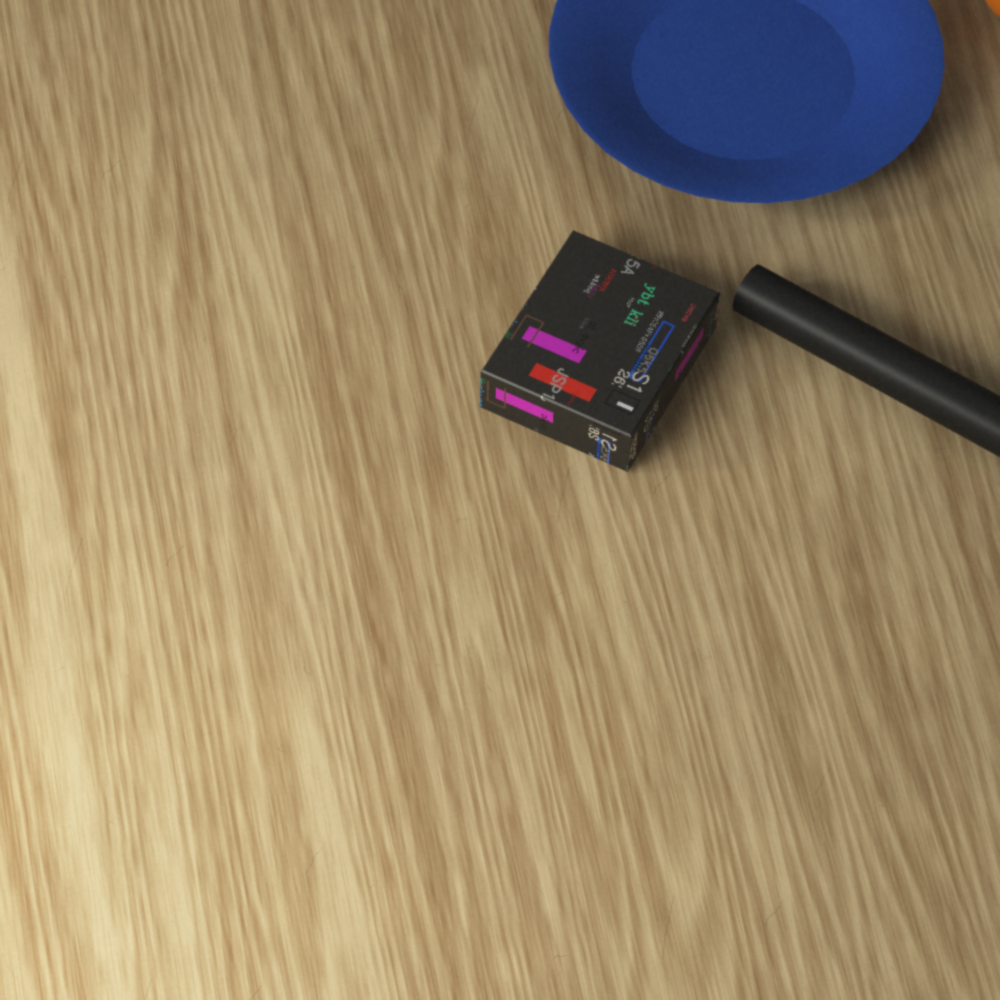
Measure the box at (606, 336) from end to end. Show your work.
Actual size ~ 9.7 cm
Opposite edges: (546, 435), (651, 263)
Apparent size = sqrt((651 - 546)**2 + (435 - 263)**2) = 202 px
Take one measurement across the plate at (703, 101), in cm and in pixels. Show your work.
Actual size ~ 17.9 cm
Opposite edges: (564, 101), (935, 101)
Apparent size = 935 - 564 = 371 px
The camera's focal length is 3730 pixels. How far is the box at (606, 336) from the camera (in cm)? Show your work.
Distance = focal length * actual size / apparent size = 3730 * 9.7 / 202 = 179.1 cm
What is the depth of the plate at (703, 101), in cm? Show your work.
Distance = focal length * actual size / apparent size = 3730 * 17.9 / 371 = 180.0 cm
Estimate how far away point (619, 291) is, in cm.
172.2
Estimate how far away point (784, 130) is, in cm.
181.0
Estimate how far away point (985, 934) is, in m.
1.575
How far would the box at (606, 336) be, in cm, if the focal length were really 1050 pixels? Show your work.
Distance = focal length * actual size / apparent size = 1050 * 9.7 / 202 = 50.4 cm
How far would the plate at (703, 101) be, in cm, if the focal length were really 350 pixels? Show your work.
Distance = focal length * actual size / apparent size = 350 * 17.9 / 371 = 16.9 cm
